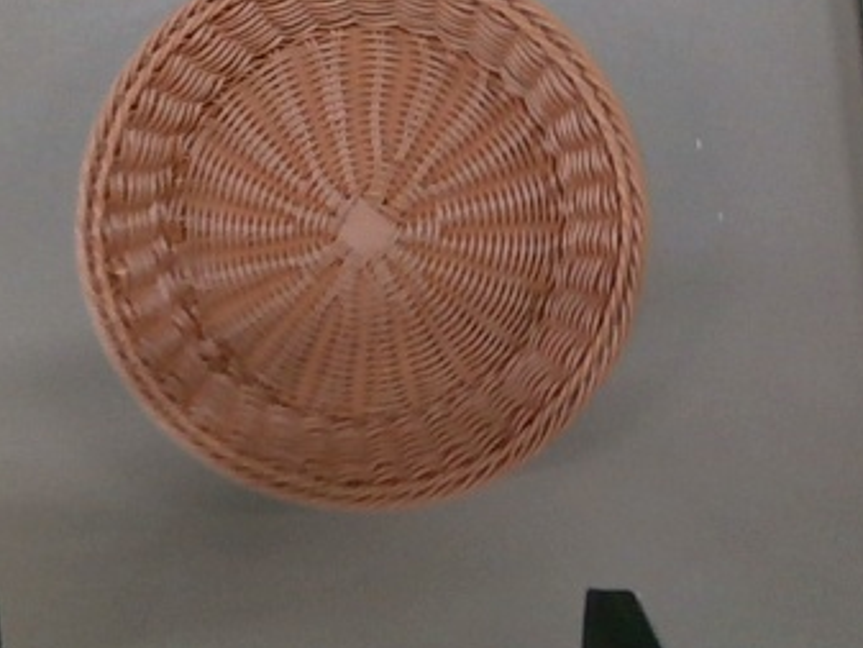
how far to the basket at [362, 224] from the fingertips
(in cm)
39.6 centimetres
